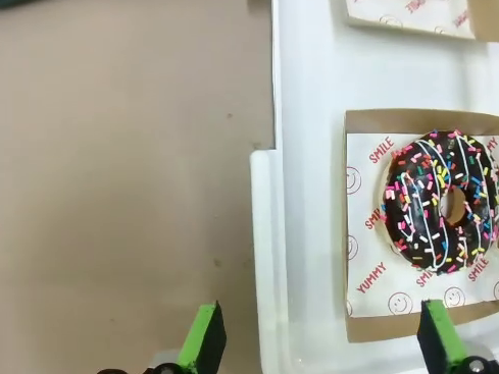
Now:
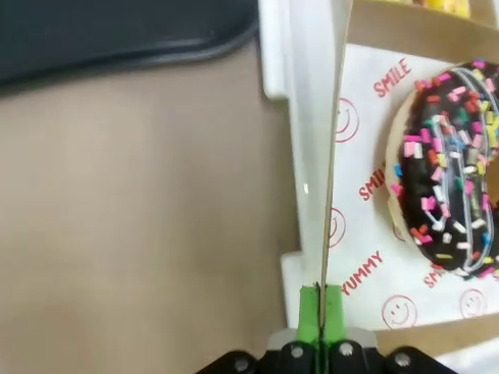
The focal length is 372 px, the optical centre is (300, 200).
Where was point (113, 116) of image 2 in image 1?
[111, 19]
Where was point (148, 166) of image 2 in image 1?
[134, 62]
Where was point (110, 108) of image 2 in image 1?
[109, 12]
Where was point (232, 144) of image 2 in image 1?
[213, 41]
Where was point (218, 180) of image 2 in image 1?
[197, 75]
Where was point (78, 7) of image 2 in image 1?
out of view
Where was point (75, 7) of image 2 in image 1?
out of view
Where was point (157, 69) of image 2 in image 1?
out of view
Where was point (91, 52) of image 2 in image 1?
out of view
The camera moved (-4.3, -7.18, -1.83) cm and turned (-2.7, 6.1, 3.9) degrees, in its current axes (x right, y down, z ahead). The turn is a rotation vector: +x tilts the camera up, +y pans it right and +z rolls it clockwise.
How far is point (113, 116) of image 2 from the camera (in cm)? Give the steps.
Same point in image 1: (111, 19)
Lens distortion: too large to triangulate
Depth ≈ 20.9 cm
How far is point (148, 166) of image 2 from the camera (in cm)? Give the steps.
Same point in image 1: (134, 62)
Lens distortion: too large to triangulate
Depth ≈ 21.9 cm
